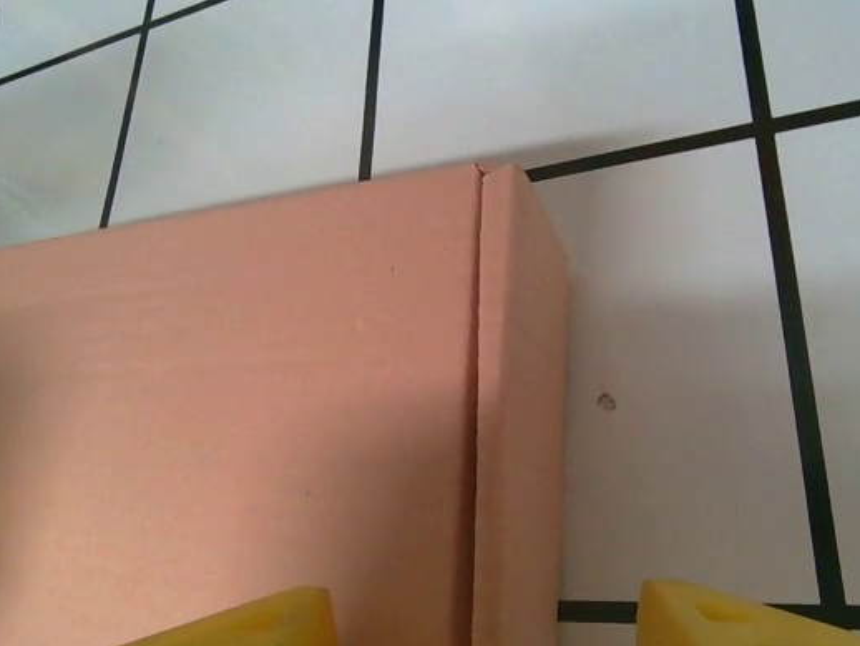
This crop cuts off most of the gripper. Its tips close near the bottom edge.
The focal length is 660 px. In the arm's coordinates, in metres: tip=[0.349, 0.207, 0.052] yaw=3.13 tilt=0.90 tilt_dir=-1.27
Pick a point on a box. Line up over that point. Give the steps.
Box: pixel (238, 404)
Where the gripper would land: (486, 619)
Offset right in the picture ≈ -0.043 m
Offset up in the picture ≈ 0.036 m
Picture right, in the arm's axes = (cos(yaw), sin(yaw)) = (cos(3.13), sin(3.13)) = (-1.000, 0.012)
Picture up, in the arm's axes = (-sin(yaw), cos(yaw)) = (-0.012, -1.000)
Move = offset right * picture right + offset up * picture up = -0.043 * (-1.000, 0.012) + 0.036 * (-0.012, -1.000) = (0.043, -0.037) m
New position = tip + move = (0.349, 0.207) + (0.043, -0.037) = (0.392, 0.170) m
Distance to move = sqrt(0.043^2 + (-0.037)^2) = 0.057 m
Lined up before the move (within 0.02 m)? 0.057 >= 0.02, so no
